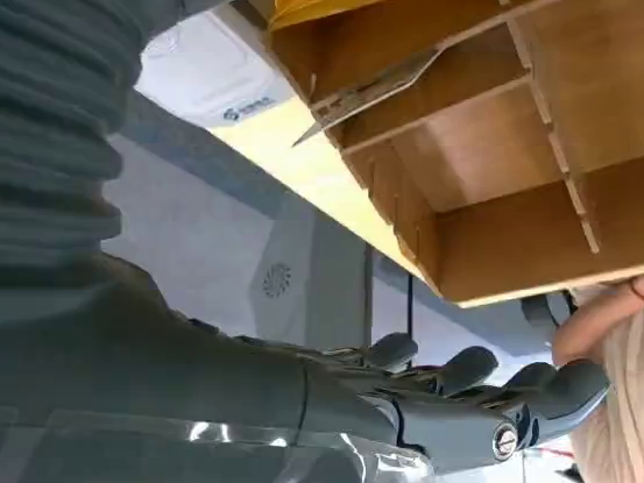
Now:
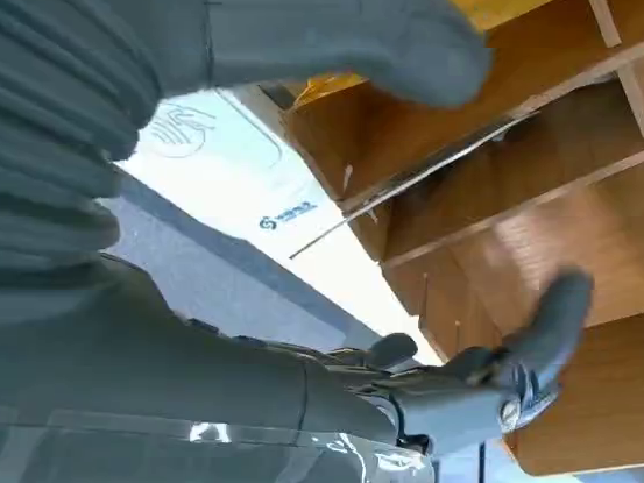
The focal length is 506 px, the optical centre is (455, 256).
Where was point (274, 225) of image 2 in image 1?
[236, 116]
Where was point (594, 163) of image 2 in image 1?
[492, 82]
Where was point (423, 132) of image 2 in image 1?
[371, 52]
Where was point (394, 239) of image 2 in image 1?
[349, 133]
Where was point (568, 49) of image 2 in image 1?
[475, 0]
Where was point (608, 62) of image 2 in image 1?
[498, 17]
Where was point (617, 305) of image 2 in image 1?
[514, 181]
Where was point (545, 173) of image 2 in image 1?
[459, 87]
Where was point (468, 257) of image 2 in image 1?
[404, 146]
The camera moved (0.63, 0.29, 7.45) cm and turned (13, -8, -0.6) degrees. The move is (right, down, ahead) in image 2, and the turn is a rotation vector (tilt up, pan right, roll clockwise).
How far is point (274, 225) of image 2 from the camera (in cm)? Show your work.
Same point in image 1: (236, 116)
Lens distortion: small
With the camera's turn undone = (236, 116) rotated by (-13, 8, 0.6) degrees = (323, 236)
Parallax in x = 323 - 274 = 49 px
Pixels from centre = 323 - 455 = -132 px
Depth = (focal length * move right - pixels from centre * move ahead) / parallax = (506 * 0.63 - (-132) * 7.45) / 49 = (318.78 - (-983.4)) / 49 = 1302.18 / 49 = 26.6 cm
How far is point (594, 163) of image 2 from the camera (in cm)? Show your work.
Same point in image 1: (492, 82)
Lens distortion: small
With the camera's turn undone = (492, 82) rotated by (-13, 8, 0.6) degrees = (562, 202)
Parallax in y = 202 - 163 = 39 px
Pixels from centre = 202 - 256 = -54 px
Depth = (focal length * move down - pixels from centre * move ahead) / parallax = (506 * 0.29 - (-54) * 7.45) / 39 = (146.74 - (-402.3)) / 39 = 549.04 / 39 = 14.1 cm
